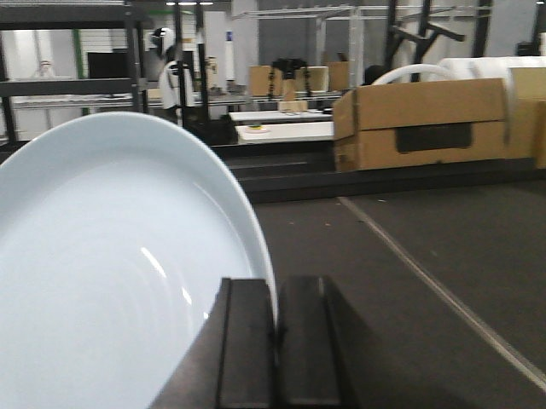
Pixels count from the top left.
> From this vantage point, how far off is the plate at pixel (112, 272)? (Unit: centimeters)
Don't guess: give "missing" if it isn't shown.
The depth is 18.5 centimetres.
